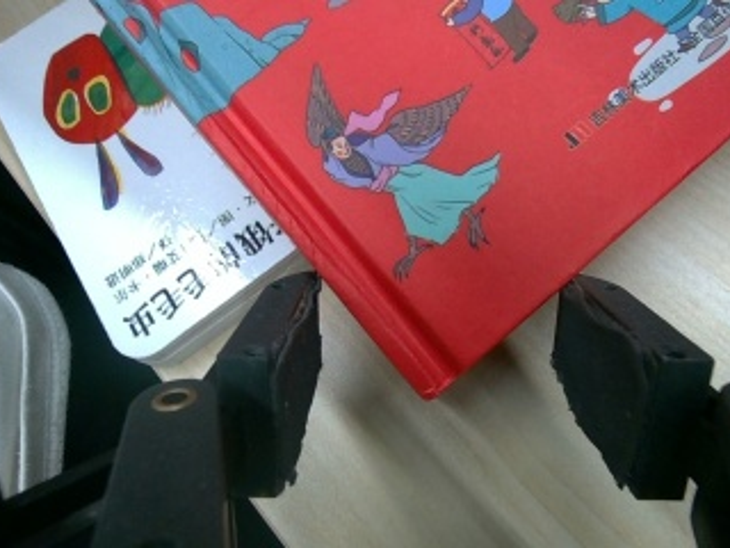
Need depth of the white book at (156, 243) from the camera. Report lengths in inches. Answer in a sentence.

From where the picture was taken, the white book at (156, 243) is about 5.2 inches away.

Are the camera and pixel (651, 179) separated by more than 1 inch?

yes

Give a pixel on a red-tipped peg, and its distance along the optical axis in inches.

I can't tell, because I don't see any red-tipped peg.

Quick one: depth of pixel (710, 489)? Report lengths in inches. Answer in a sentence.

The distance between the lens and pixel (710, 489) is 2.3 inches.

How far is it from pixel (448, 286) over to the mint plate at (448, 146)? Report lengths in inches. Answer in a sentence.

I'd need a view that shows the mint plate, and this one doesn't.

